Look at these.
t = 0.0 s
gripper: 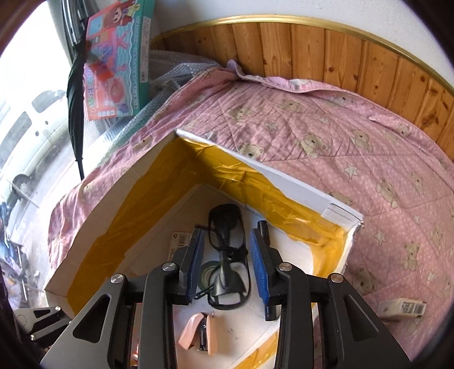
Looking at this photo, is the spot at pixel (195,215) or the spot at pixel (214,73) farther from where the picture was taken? spot at pixel (214,73)
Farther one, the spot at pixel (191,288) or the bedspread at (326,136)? bedspread at (326,136)
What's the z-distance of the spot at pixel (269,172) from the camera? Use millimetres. 146
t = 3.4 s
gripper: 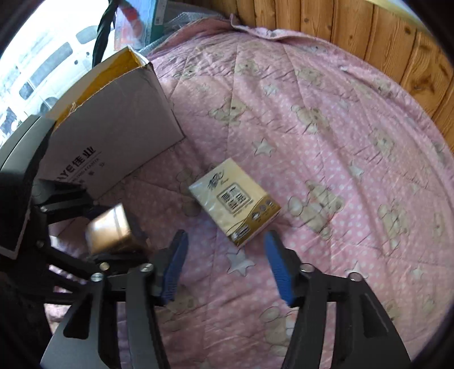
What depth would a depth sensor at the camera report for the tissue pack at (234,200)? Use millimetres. 155
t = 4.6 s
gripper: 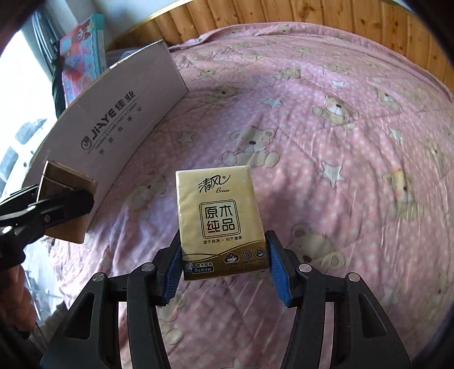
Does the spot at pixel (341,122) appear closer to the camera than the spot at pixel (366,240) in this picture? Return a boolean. False
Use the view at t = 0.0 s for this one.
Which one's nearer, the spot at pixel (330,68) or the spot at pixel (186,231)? spot at pixel (186,231)
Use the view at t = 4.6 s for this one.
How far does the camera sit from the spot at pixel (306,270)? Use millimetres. 72
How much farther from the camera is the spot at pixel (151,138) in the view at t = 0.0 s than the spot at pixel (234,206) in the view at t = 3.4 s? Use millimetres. 251
